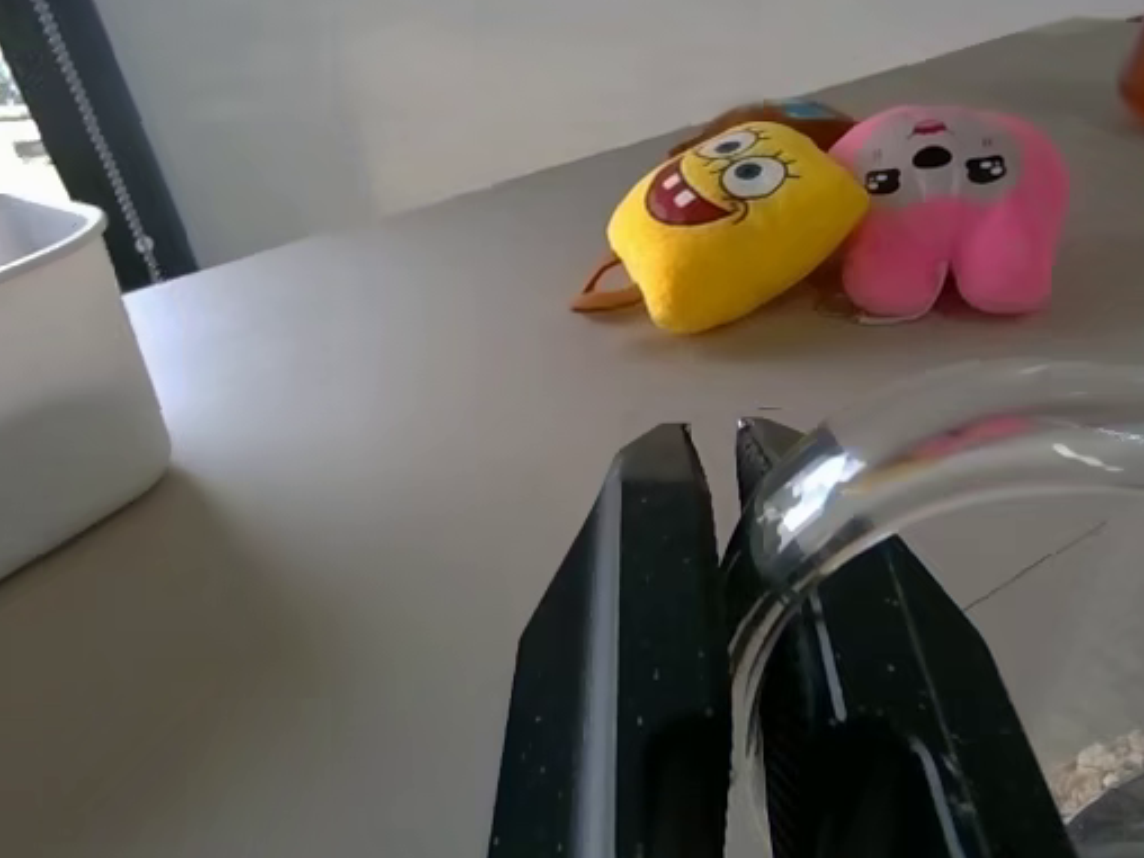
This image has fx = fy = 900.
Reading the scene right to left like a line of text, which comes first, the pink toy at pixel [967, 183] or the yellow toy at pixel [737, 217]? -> The pink toy
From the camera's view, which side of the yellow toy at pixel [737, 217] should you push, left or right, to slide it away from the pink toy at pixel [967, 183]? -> Right
